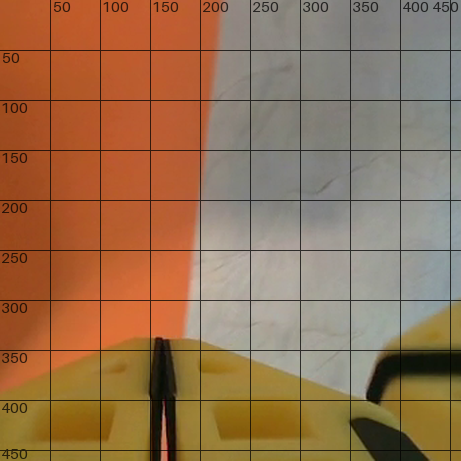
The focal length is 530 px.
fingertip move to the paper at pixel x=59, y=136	left 0.02 m, up 0.02 m, forward 0.05 m
